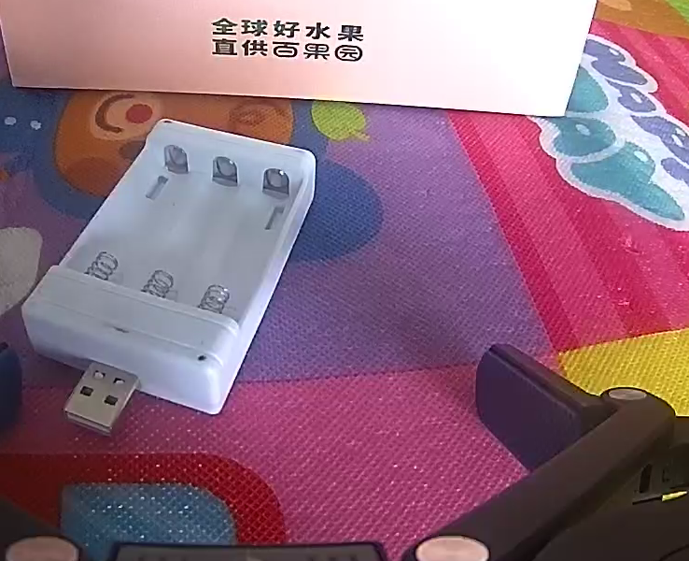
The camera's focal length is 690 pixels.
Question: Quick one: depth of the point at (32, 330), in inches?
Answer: 5.6

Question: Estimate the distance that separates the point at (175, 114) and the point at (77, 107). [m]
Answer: 0.034

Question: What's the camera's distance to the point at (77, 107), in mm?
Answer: 213

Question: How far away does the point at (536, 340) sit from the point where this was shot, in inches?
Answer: 6.6

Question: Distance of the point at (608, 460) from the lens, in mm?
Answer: 78

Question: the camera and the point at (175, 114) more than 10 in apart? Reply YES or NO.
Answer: NO

